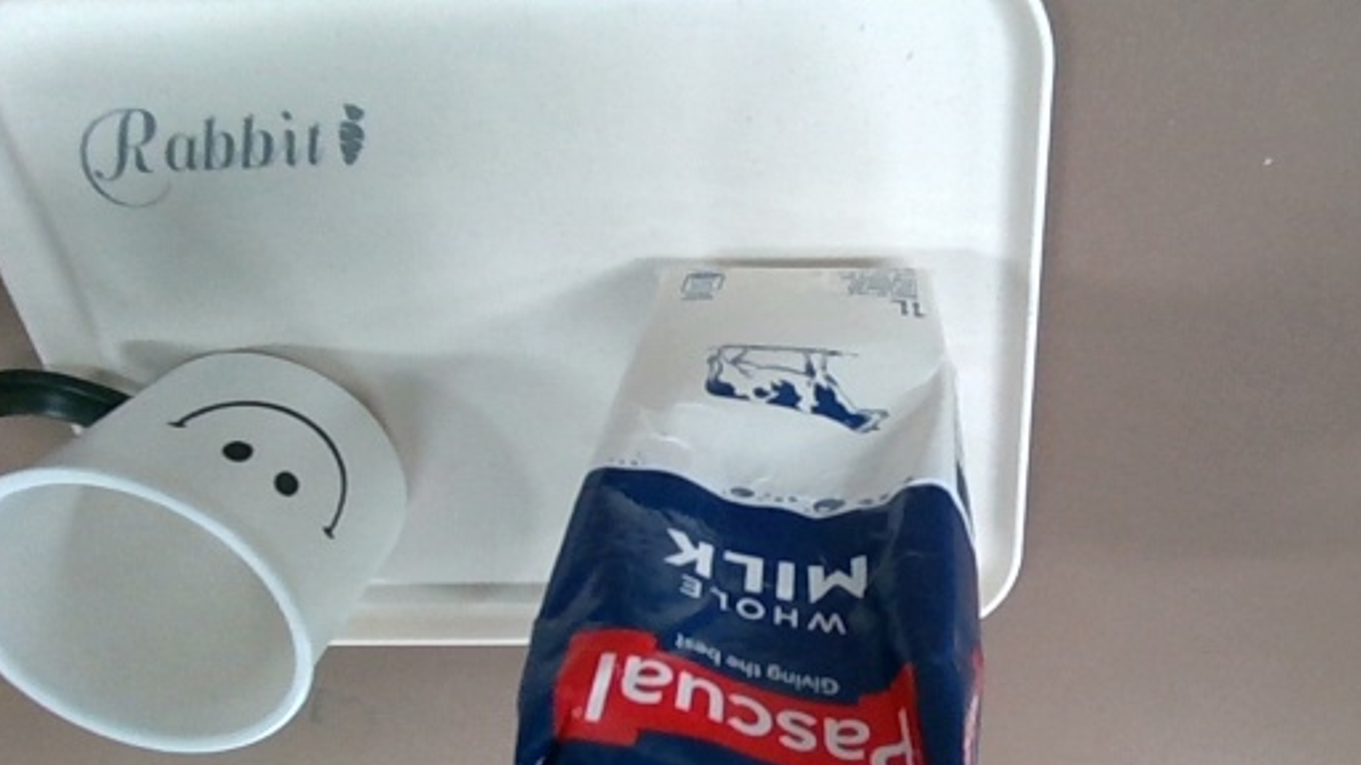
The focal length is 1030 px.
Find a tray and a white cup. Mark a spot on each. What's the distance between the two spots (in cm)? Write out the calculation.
Tray: pixel (410, 173), depth ≈ 29.1 cm
White cup: pixel (163, 577), depth ≈ 31.3 cm
Offset across the image ≈ 14.5 cm
Depth offset = 31.3 - 29.1 = 2.2 cm
Straight-line distance = √(offset across the image² + depth offset²) = √(14.5² + 2.2²) = 14.7 cm
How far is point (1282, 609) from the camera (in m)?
0.36
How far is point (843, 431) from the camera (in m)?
0.21
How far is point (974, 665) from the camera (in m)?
0.16
